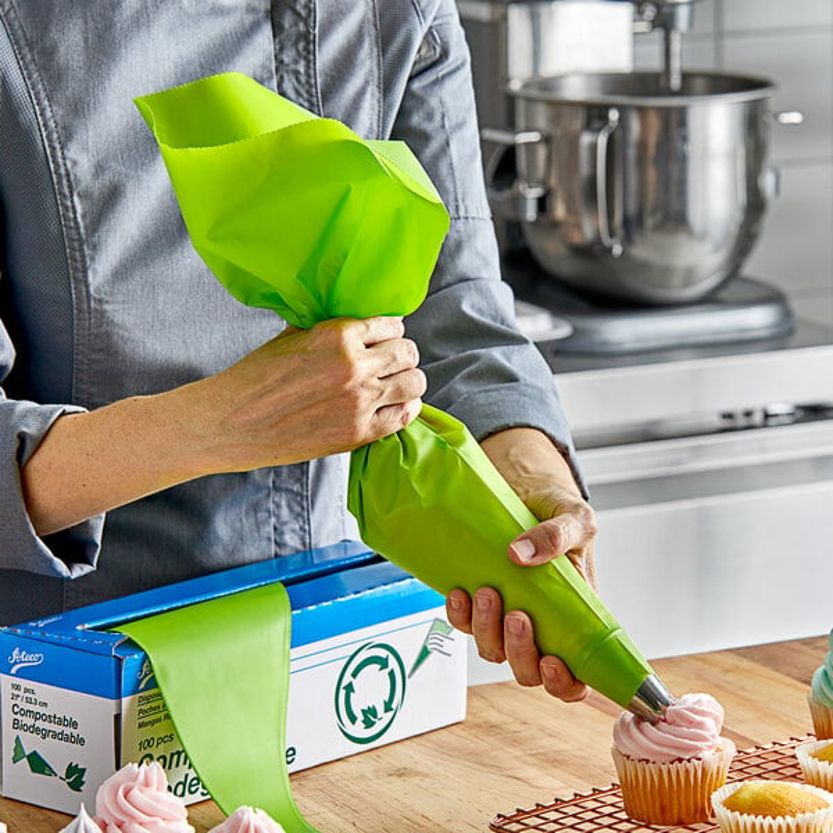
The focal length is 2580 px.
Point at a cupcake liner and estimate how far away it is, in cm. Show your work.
Pixel: (672, 786)
Edge pixels: (622, 796), (725, 776)
Size in pixels = √((725 - 622)² + (796 - 776)²) = 105 px
Actual size ≈ 6.2 cm
Distance from the camera = focal length × actual size / size in pixels = 2580 × 6.2 / 105 = 152.3 cm
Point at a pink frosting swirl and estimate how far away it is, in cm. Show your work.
Pixel: (672, 730)
Edge pixels: (615, 744), (722, 718)
Size in pixels = √((722 - 615)² + (744 - 718)²) = 110 px
Actual size ≈ 6.7 cm
Distance from the camera = focal length × actual size / size in pixels = 2580 × 6.7 / 110 = 157.1 cm
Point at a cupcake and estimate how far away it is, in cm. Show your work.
Pixel: (672, 761)
Edge pixels: (639, 821), (708, 696)
Size in pixels = √((708 - 639)² + (821 - 696)²) = 143 px
Actual size ≈ 8.6 cm
Distance from the camera = focal length × actual size / size in pixels = 2580 × 8.6 / 143 = 155.2 cm
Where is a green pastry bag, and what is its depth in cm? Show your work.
Pixel: (369, 263)
Edge pixels: (208, 79), (619, 701)
Size in pixels = √((619 - 208)² + (701 - 79)²) = 746 px
Actual size ≈ 43.2 cm
Distance from the camera = focal length × actual size / size in pixels = 2580 × 43.2 / 746 = 149.4 cm
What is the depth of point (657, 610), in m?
2.423
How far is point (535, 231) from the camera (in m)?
2.542
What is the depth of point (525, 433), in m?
1.700
